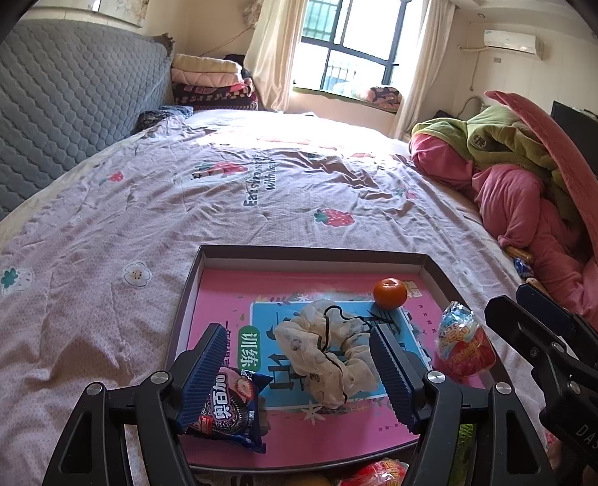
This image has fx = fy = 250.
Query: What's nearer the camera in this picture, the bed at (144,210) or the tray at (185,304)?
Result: The tray is nearer the lens.
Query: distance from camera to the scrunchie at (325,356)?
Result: About 5.4 in.
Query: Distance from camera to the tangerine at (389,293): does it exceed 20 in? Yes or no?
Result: No.
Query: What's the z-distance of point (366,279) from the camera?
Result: I'd estimate 11.9 in.
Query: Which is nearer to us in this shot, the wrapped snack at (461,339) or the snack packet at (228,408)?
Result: The snack packet, by the look of it.
